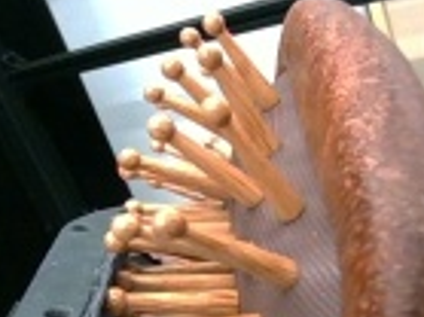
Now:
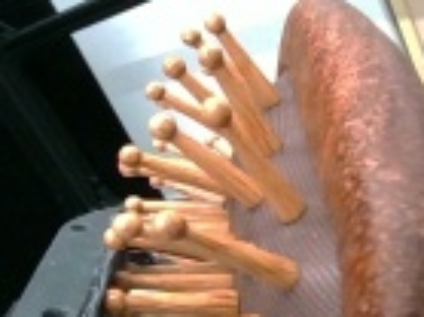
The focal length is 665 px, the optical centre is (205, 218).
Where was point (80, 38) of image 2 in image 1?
[88, 78]
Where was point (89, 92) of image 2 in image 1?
[91, 129]
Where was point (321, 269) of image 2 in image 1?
moved
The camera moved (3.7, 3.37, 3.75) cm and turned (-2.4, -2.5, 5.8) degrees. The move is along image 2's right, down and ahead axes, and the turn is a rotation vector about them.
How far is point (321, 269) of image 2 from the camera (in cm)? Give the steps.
In image 1: it moved, so can't triangulate
Estimated depth ≈ 8.3 cm
